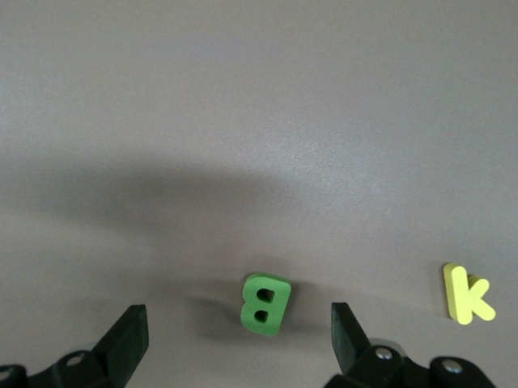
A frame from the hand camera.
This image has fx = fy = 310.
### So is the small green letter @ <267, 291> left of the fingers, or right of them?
Right

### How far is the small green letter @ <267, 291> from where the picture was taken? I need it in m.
0.173 m

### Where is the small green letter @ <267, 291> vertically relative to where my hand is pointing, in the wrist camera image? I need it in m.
0.006 m up

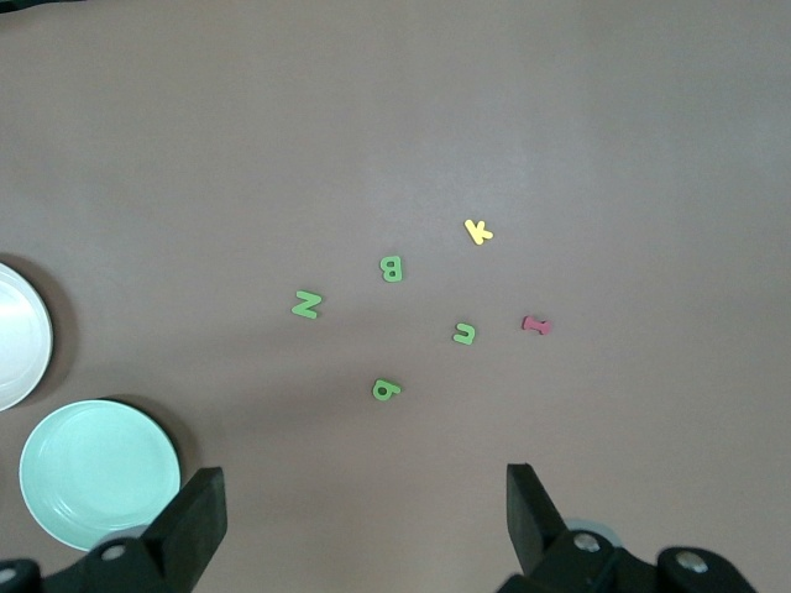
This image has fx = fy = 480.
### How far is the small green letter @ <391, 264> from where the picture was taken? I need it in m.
0.589 m

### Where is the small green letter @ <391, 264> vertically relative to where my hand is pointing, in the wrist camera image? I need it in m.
0.051 m up

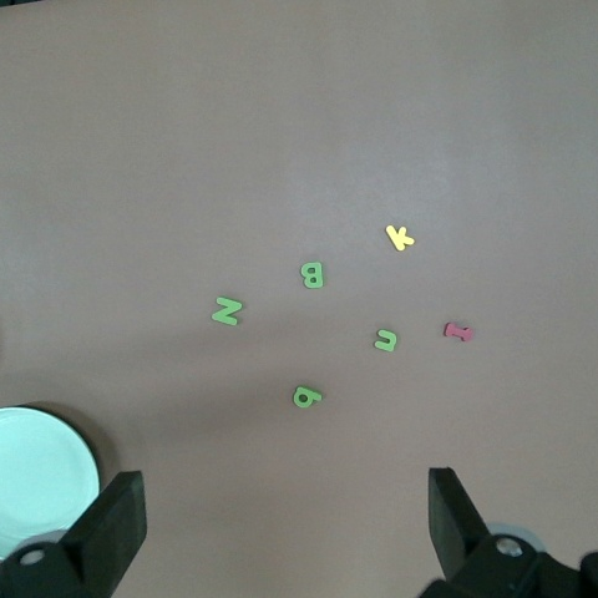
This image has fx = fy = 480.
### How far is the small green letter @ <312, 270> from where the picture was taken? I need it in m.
0.591 m

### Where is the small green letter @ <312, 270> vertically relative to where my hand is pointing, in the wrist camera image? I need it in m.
0.046 m up

